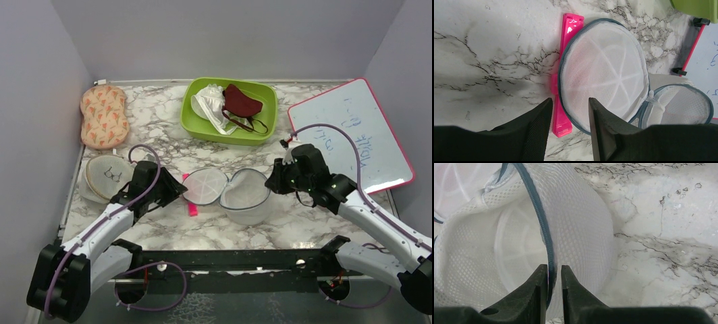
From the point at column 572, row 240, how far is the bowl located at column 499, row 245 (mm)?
131 mm
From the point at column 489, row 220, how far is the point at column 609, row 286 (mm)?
161 mm
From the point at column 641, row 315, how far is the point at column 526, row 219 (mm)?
251 mm
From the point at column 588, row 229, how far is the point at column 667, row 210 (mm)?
105 mm
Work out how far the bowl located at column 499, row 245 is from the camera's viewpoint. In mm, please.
260 mm
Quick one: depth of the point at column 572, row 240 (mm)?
165 mm
